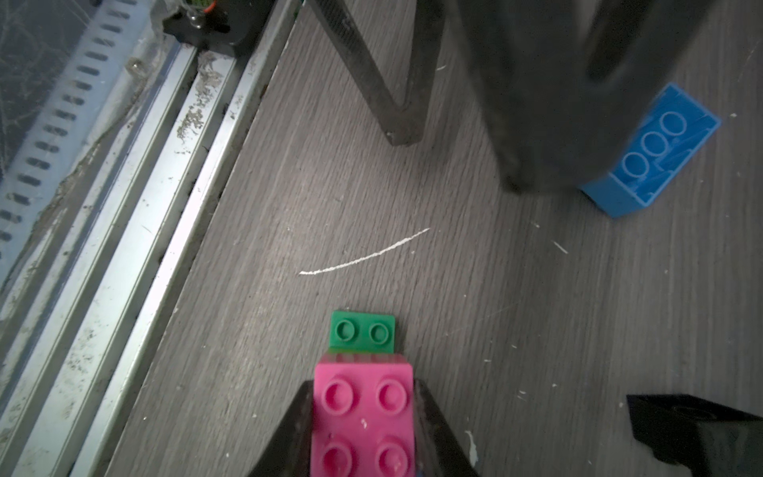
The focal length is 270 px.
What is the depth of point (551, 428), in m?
0.135
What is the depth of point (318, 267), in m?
0.156
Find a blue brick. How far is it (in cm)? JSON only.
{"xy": [679, 125], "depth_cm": 14.1}
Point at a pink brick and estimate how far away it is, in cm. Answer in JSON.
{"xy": [364, 384], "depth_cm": 8.5}
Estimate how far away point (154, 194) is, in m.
0.169
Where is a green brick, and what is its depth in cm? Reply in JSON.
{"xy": [361, 332], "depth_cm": 12.8}
